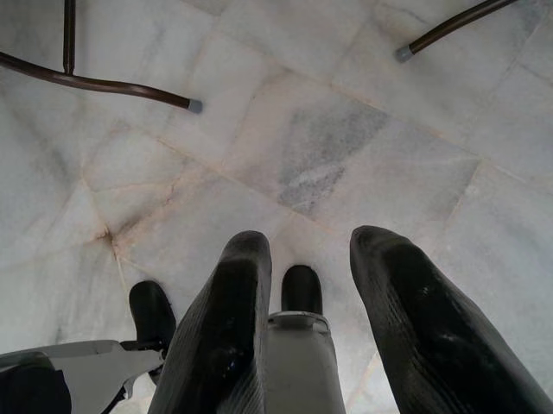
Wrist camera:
Measure the spot at pixel x=111, y=277 to the spot at pixel x=27, y=178, straight line. Answer in cm.
=> 29.0
Would you say the spot at pixel x=194, y=97 sits under 100 centimetres away from the camera? Return a boolean.
=> true
What's the spatial distance between the spot at pixel x=194, y=97 and the spot at pixel x=73, y=388? Answer in cm.
=> 54.2
Is the spot at pixel x=73, y=388 or the spot at pixel x=98, y=242 the nearer one?
=> spot at pixel x=73, y=388
